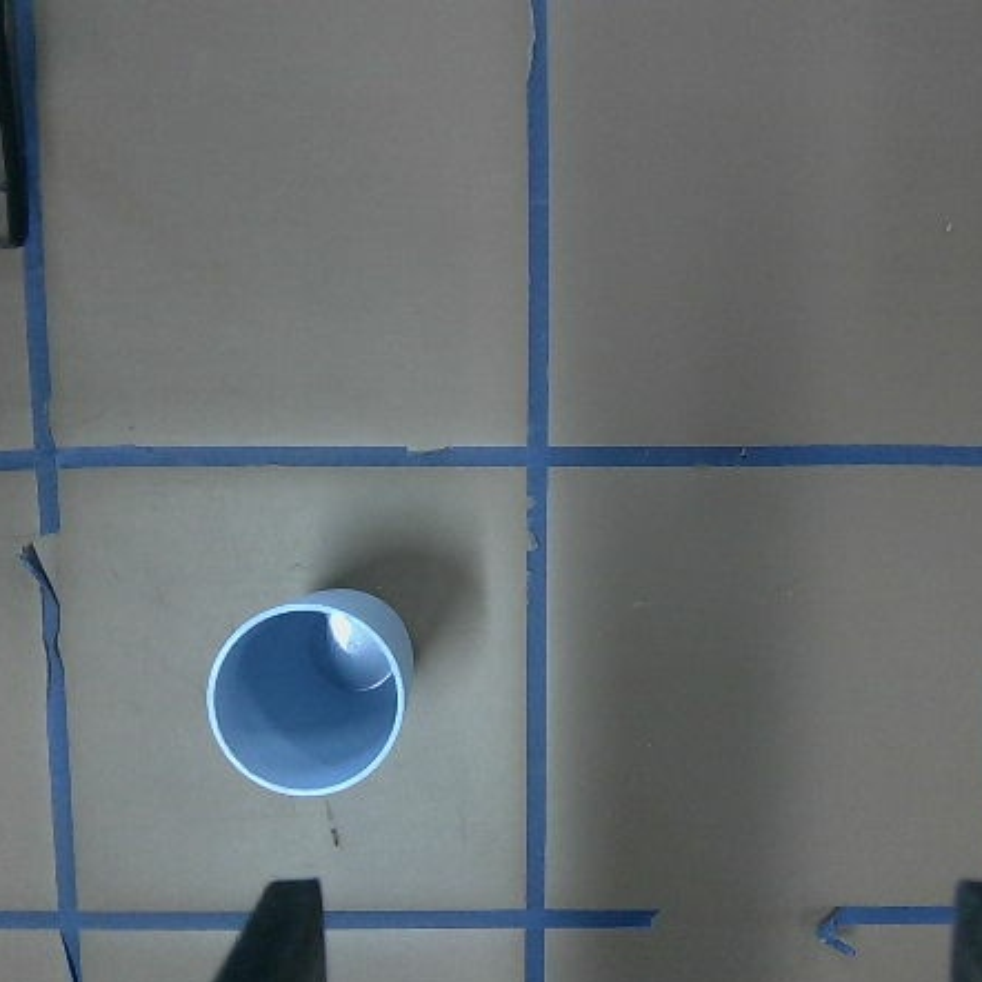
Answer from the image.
[request] How far is the cup at pixel (309, 678) laterally from where the fingertips are? [inches]
[reply] Left: 5.2 in.
[request] How far does the hand need to go straight ahead to be even with the cup at pixel (309, 678)? [inches]
[reply] 13.8 in.
